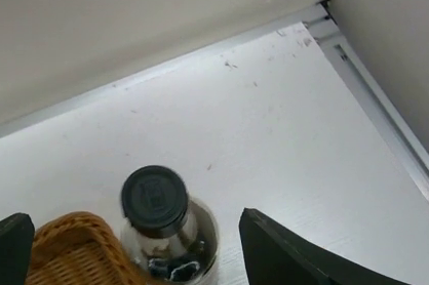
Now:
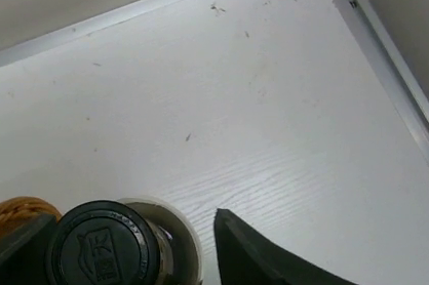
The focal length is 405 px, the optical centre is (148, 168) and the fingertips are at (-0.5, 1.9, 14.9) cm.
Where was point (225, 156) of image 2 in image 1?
[240, 182]
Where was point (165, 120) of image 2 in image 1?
[190, 154]
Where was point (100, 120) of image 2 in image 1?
[136, 155]
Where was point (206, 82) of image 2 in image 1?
[223, 123]
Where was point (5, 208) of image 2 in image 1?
[64, 221]
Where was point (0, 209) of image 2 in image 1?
[60, 222]
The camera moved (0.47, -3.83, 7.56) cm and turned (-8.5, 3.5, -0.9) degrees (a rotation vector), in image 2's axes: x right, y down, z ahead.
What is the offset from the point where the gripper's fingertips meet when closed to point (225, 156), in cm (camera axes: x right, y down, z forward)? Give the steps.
In image 1: (240, 182)
Lens distortion: small
Without the rotation = (240, 182) rotated by (8.5, -3.5, 0.9) degrees = (215, 123)
Disparity in y = 123 - 156 = -33 px
Pixels from centre = 123 - 168 = -45 px
Depth = (focal length * move down - pixels from centre * move ahead) / disparity = (405 * (-3.83) - (-45) * 7.56) / (-33) = (-1551.15 - (-340.2)) / (-33) = -1210.95 / (-33) = 36.7 cm
Right of the camera = (x - centre x) * depth / focal length = (225 - 148) * 36.7 / 405 = 7.0 cm
Down from the camera = (y - centre y) * depth / focal length = (156 - 168) * 36.7 / 405 = -1.1 cm
Offset = (right, down, depth) - fingertips = (7.0, -1.1, 36.7) - (-0.5, 1.9, 14.9) = (7.5, -3.0, 21.8) cm
Between the fingers? no
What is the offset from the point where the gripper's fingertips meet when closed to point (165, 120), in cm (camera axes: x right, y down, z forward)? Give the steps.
In image 1: (190, 154)
Lens distortion: small
Without the rotation = (190, 154) rotated by (8.5, -3.5, 0.9) degrees = (166, 94)
Disparity in y = 94 - 120 = -26 px
Pixels from centre = 94 - 168 = -74 px
Depth = (focal length * move down - pixels from centre * move ahead) / disparity = (405 * (-3.83) - (-74) * 7.56) / (-26) = (-1551.15 - (-559.44)) / (-26) = -991.71 / (-26) = 38.1 cm
Right of the camera = (x - centre x) * depth / focal length = (165 - 148) * 38.1 / 405 = 1.6 cm
Down from the camera = (y - centre y) * depth / focal length = (120 - 168) * 38.1 / 405 = -4.5 cm
Offset = (right, down, depth) - fingertips = (1.6, -4.5, 38.1) - (-0.5, 1.9, 14.9) = (2.1, -6.4, 23.2) cm
Between the fingers? no
